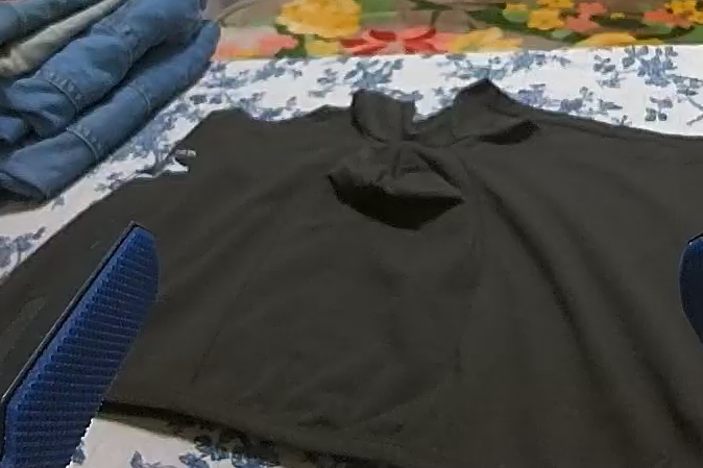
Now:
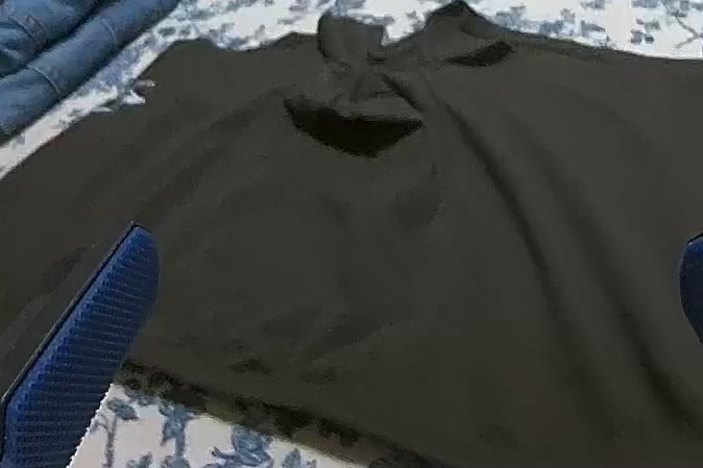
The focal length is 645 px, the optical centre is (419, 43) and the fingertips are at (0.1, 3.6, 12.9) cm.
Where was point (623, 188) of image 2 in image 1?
[645, 257]
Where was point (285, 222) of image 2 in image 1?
[338, 290]
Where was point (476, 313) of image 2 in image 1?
[520, 370]
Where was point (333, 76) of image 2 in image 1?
[373, 152]
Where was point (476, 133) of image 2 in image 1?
[508, 207]
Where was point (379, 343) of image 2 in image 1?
[436, 399]
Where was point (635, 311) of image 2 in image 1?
[662, 365]
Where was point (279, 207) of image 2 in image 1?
[330, 276]
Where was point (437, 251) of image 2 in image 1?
[481, 315]
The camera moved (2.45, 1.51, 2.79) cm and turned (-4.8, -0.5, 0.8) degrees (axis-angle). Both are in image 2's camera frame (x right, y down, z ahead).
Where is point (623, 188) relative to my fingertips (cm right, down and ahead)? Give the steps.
Match in image 1: (645, 257)
Lens distortion: too large to triangulate
Depth ≈ 25.7 cm
Right of the camera ≈ 8.6 cm
Down from the camera ≈ 6.1 cm
Offset = (right, down, depth) - fingertips = (8.6, 6.1, 25.7) - (0.1, 3.6, 12.9) = (8.5, 2.5, 12.8) cm
If I closed now, would that point be between the fingertips? no
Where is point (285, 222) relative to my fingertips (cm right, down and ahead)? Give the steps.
Match in image 1: (338, 290)
Lens distortion: large, but it mostly cancels out here
Corrected for the turn = (338, 290) rotated by (4.8, 0.5, -0.8) degrees = (349, 231)
Parallax in x = 349 - 285 = 64 px
Pixels from centre = 349 - 419 = -70 px
Depth = (focal length * move right - pixels from centre * move ahead) / parallax = (645 * 2.45 - (-70) * 2.79) / 64 = (1580.25 - (-195.3)) / 64 = 1775.55 / 64 = 27.7 cm
Right of the camera ≈ -6.0 cm
Down from the camera ≈ 8.1 cm
Offset = (right, down, depth) - fingertips = (-6.0, 8.1, 27.7) - (0.1, 3.6, 12.9) = (-6.1, 4.5, 14.8) cm
If I closed now, would that point be between the fingertips? no
